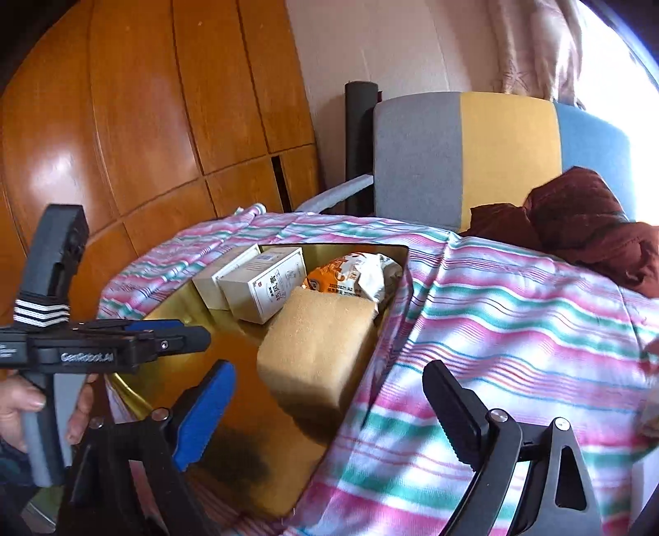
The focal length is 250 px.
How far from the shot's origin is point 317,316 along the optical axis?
0.485 ft

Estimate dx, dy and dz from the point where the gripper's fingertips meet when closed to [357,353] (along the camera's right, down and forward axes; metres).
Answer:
(0.015, -0.001, 0.011)

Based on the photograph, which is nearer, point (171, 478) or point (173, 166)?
point (171, 478)

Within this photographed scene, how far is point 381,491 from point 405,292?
163 millimetres

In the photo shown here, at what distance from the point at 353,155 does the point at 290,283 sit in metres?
0.98

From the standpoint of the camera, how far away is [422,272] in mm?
312

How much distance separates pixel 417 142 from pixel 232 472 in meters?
1.03

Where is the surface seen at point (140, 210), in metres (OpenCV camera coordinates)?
(-0.671, -0.284, 0.686)

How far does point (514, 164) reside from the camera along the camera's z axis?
0.60 m

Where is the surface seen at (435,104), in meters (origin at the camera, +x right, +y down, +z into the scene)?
(0.396, -0.692, 0.695)

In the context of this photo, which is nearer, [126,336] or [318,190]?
[126,336]

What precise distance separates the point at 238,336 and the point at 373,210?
0.98 metres

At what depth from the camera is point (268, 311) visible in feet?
0.89

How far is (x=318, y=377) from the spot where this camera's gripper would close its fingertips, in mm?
11

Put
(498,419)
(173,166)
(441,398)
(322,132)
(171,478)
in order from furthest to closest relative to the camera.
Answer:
1. (322,132)
2. (173,166)
3. (441,398)
4. (498,419)
5. (171,478)

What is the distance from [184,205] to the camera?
32.74 inches

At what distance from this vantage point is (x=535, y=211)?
0.33m

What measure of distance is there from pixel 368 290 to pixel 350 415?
10.7cm

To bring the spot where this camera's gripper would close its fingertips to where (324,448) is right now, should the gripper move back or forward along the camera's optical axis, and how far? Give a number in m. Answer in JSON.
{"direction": "forward", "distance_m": 0.025}

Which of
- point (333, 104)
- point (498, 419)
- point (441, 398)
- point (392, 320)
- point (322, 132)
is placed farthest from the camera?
point (322, 132)

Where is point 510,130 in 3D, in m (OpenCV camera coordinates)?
(0.611, -0.534, 0.557)

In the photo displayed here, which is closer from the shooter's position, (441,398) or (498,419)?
(498,419)

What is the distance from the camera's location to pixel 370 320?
6.11 inches

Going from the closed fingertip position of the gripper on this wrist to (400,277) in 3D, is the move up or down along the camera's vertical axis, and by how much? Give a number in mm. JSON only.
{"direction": "up", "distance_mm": 48}

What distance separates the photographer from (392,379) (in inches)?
7.42

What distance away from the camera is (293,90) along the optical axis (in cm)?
107.0

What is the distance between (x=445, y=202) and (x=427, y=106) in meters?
0.39
